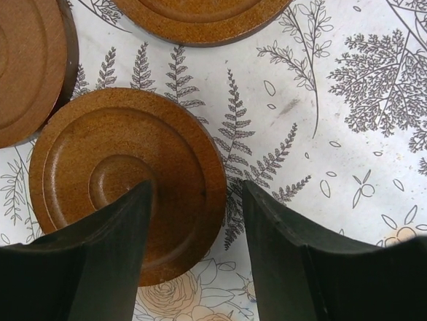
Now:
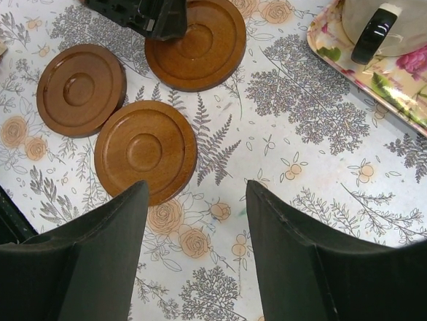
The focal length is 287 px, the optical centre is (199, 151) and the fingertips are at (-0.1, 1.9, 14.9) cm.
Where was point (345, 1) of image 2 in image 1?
out of view
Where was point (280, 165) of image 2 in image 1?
[380, 226]
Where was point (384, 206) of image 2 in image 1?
out of view
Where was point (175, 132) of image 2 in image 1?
[186, 158]
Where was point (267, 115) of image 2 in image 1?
[367, 132]
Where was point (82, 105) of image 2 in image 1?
out of view
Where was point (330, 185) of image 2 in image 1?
out of view
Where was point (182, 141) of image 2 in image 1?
[200, 177]
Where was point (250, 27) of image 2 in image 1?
out of view
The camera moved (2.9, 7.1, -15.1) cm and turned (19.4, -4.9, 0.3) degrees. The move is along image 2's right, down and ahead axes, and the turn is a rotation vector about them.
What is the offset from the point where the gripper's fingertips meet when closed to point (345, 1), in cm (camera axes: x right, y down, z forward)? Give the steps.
In image 1: out of view, so can't triangulate
Estimated depth ≈ 26.0 cm
Right of the camera ≈ 13.4 cm
Down from the camera ≈ -13.8 cm
From the fingertips = (right, down, depth) - fingertips = (13.4, -13.8, 26.0) - (-0.1, 1.9, 14.9) = (13.5, -15.7, 11.1) cm
Is that point where the fingertips would close? no
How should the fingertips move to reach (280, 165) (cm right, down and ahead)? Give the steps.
In image 1: (380, 226)
Lens distortion: small
Without the rotation = (380, 226) rotated by (-19.4, 4.9, -0.3) degrees = (454, 354)
Disparity in y = 354 - 165 = 189 px
Pixels from centre = 354 - 151 = 203 px
Depth = (focal length * move down - pixels from centre * move ahead) / disparity = (287 * 7.1 - 203 * (-15.1)) / 189 = (2037.7 - (-3065.3)) / 189 = 5103 / 189 = 27.0 cm
Right of the camera = (x - centre x) * depth / focal length = (280 - 199) * 27.0 / 287 = 7.6 cm
Down from the camera = (y - centre y) * depth / focal length = (165 - 151) * 27.0 / 287 = 1.3 cm
From the fingertips = (right, down, depth) - fingertips = (7.6, 1.3, 27.0) - (-0.1, 1.9, 14.9) = (7.7, -0.6, 12.1) cm
Is that point where the fingertips would close? no
